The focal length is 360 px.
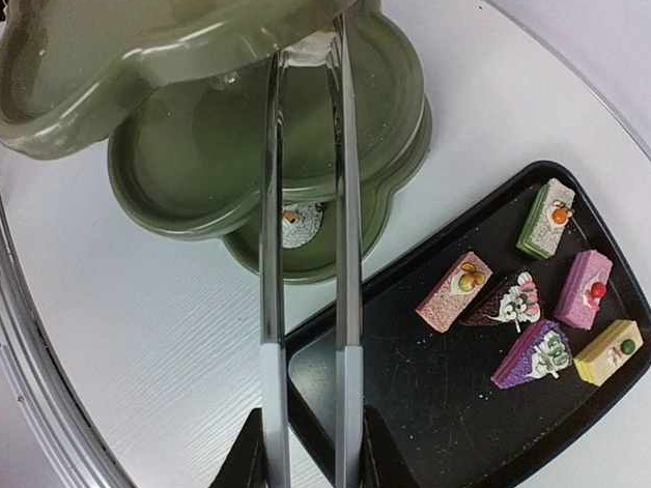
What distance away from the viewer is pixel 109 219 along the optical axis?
366 millimetres

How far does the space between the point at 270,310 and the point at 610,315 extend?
1.183ft

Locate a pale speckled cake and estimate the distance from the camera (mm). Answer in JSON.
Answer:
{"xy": [301, 224], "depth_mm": 305}

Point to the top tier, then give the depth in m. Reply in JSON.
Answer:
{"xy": [149, 56], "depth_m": 0.081}

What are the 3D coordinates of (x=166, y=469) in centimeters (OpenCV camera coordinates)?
(-17.5, 25.1, 31.3)

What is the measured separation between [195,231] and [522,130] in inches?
12.68

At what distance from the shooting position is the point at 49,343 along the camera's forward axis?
0.358 m

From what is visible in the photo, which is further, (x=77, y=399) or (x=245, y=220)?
(x=77, y=399)

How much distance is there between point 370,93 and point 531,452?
339 millimetres

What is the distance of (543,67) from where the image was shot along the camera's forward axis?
0.322 metres

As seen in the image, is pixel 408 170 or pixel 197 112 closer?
pixel 197 112

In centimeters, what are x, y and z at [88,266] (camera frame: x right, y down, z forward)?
(-28.3, 2.8, 36.2)

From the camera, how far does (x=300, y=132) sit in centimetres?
20.3

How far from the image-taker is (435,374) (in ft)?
0.961

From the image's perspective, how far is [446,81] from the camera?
335 mm

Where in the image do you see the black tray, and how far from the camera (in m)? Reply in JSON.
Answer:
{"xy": [407, 408], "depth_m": 0.292}

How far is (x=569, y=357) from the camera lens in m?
0.248

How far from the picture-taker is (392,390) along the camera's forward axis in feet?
0.972

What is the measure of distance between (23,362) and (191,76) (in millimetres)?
503

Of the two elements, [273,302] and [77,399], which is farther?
[77,399]
